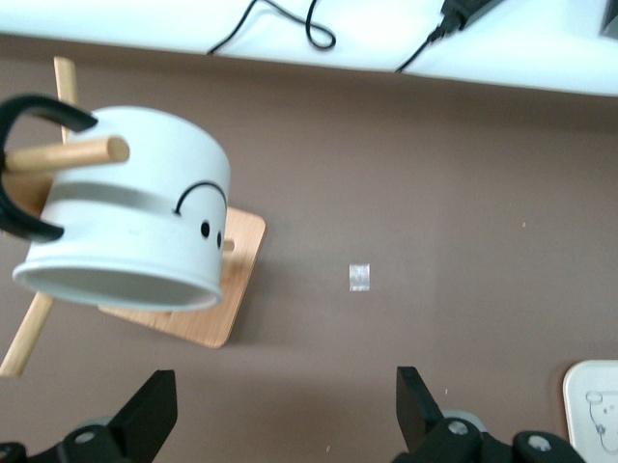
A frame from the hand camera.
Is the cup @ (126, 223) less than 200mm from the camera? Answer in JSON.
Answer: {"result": true}
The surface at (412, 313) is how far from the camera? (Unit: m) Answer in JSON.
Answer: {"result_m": 0.440}
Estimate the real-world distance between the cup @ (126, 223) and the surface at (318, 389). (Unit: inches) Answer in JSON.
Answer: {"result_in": 13.0}
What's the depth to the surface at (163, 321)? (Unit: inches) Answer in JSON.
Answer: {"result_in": 16.8}
